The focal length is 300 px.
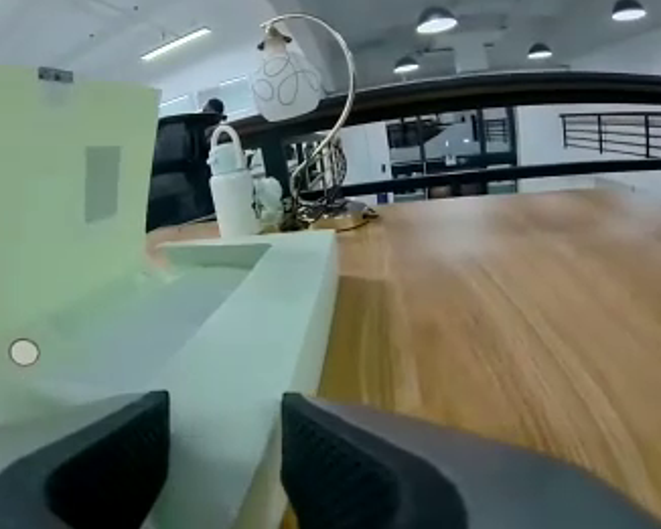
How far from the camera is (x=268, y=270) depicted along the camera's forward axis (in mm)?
239

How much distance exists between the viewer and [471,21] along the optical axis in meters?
4.501

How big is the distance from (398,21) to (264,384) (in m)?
5.867

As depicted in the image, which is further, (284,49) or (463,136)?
(463,136)

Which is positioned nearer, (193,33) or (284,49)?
(284,49)

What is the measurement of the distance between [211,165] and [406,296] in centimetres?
41.9

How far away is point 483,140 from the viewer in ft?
20.942

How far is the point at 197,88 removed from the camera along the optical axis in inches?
170.62

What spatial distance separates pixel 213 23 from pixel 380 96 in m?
4.970

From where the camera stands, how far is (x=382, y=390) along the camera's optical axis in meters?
0.203

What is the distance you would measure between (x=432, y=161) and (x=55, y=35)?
737.0cm

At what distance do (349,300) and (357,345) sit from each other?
0.251 feet

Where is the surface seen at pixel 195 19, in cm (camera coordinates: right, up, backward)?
(-180.9, 387.7, -362.3)

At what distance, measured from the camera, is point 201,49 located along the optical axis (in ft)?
13.240

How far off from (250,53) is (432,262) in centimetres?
515.0

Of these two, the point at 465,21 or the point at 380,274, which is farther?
the point at 465,21

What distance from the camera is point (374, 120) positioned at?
757 mm

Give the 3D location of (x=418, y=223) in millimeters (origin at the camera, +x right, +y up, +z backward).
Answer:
(152, 67, -545)

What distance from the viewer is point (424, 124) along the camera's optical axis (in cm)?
648.1

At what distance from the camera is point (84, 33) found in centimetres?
274.0

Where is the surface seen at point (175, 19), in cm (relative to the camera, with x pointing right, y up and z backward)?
(-208.0, 382.0, -344.6)

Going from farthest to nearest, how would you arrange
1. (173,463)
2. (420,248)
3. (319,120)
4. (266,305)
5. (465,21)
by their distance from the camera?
1. (465,21)
2. (319,120)
3. (420,248)
4. (266,305)
5. (173,463)

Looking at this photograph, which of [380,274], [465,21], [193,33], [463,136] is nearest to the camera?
[380,274]
